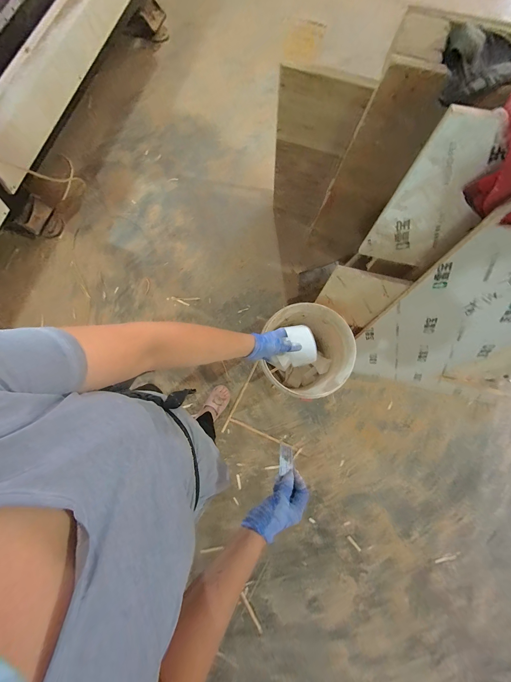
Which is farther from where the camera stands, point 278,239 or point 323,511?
point 278,239

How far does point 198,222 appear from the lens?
146.1cm

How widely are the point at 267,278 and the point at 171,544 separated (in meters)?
1.332

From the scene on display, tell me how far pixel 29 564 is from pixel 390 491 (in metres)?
1.392

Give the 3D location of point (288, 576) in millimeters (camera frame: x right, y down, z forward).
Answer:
(134, 980, 1114)

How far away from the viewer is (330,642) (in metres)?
1.036

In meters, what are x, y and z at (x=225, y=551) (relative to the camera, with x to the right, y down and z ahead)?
(-0.050, 0.335, 0.421)

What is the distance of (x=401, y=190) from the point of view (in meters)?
0.555

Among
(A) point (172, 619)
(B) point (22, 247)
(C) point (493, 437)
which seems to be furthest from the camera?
(B) point (22, 247)

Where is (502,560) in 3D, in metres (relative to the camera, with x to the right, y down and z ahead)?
(0.989, 0.873, 1.097)

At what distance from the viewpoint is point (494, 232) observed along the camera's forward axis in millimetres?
532

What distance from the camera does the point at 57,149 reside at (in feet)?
5.123

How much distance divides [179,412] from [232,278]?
1.051m

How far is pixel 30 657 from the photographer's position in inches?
5.84

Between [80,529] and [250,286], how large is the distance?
4.302 ft

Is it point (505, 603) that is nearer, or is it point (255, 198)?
point (505, 603)

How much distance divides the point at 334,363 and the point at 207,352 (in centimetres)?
67.3

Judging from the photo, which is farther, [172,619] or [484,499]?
[484,499]

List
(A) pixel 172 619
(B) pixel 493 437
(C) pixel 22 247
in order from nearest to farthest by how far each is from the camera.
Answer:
(A) pixel 172 619
(B) pixel 493 437
(C) pixel 22 247

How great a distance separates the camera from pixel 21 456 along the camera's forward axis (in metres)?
0.172

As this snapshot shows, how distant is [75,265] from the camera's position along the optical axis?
1475 millimetres

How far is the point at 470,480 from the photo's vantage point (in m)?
1.207

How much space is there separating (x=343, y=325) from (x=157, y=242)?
1.183 meters
